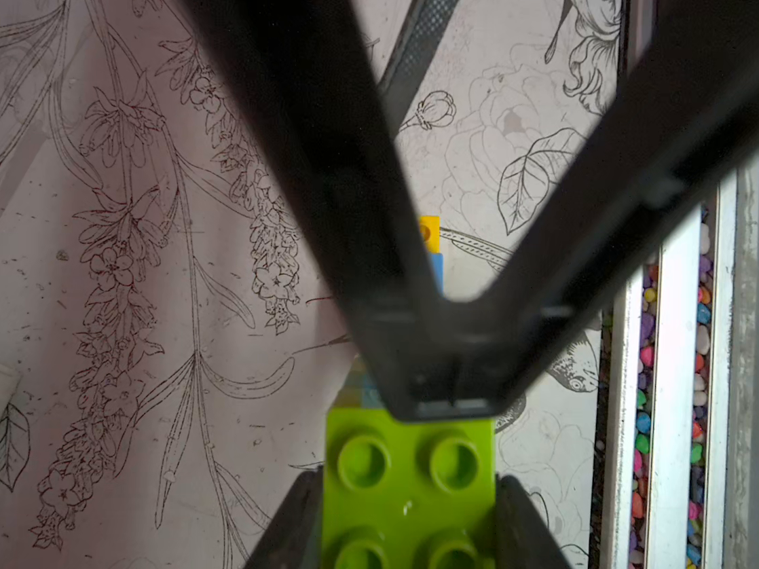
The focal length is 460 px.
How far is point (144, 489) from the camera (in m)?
0.232
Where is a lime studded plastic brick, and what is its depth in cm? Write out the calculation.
Position in the image: (406, 476)
Edges: (324, 497), (494, 505)
Apparent span = √((494 - 324)² + (505 - 497)²) = 170 px
Physical span ≈ 2.9 cm
Distance = focal length · physical span / apparent span = 460 · 2.9 / 170 = 7.8 cm
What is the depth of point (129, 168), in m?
0.242
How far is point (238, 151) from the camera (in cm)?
24.4
